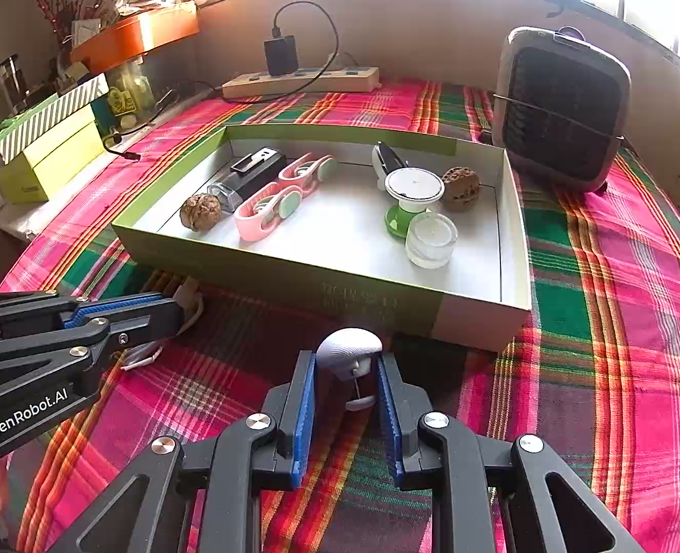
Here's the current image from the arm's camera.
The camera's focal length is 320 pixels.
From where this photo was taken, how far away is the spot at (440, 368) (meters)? 0.134 meters
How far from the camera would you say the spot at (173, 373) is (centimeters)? 14.0 centimeters
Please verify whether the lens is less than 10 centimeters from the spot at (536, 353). no
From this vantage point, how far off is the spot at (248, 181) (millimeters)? 218 millimeters
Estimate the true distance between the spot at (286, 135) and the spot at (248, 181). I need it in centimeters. 6.1 centimeters
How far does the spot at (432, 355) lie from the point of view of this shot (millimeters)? 139 millimeters
